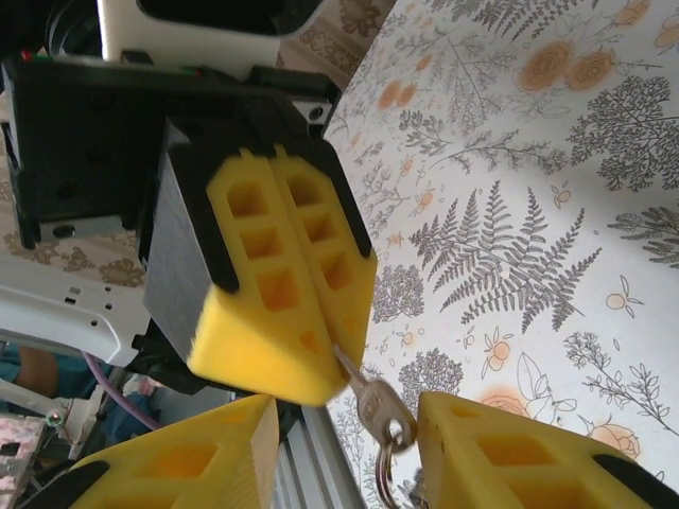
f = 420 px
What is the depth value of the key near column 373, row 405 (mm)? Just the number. 92
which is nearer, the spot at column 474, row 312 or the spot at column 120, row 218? spot at column 120, row 218
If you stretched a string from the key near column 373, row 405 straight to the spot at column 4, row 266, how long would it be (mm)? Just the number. 380
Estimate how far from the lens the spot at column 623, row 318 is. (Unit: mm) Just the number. 197
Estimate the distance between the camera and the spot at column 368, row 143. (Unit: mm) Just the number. 485
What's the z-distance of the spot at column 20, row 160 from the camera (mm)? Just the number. 98
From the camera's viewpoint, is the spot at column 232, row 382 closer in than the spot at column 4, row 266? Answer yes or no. Yes
